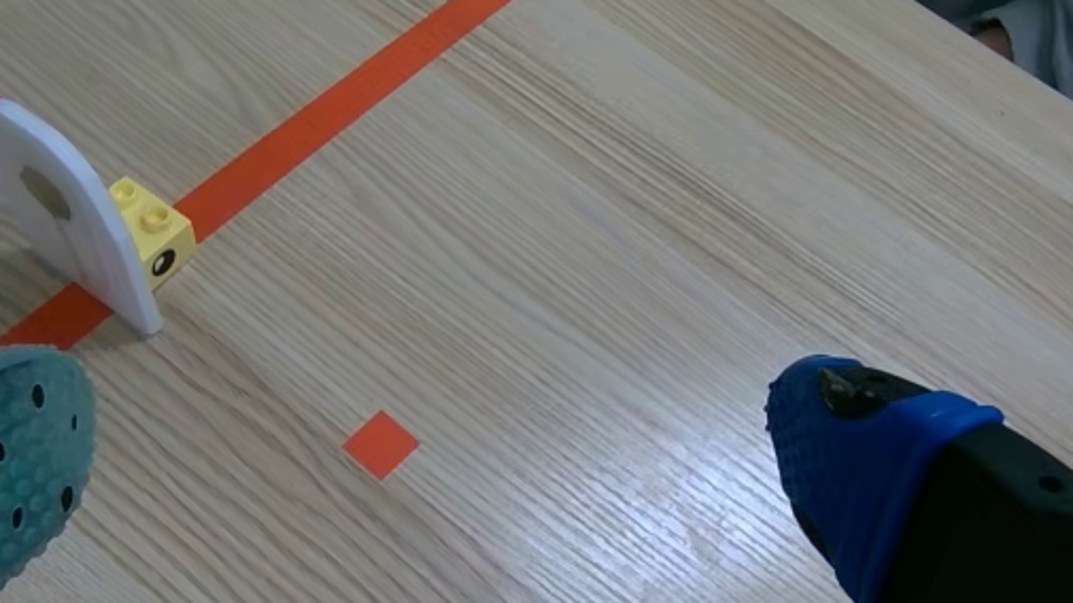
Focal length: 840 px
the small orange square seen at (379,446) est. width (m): 0.020
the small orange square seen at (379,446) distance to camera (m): 0.307
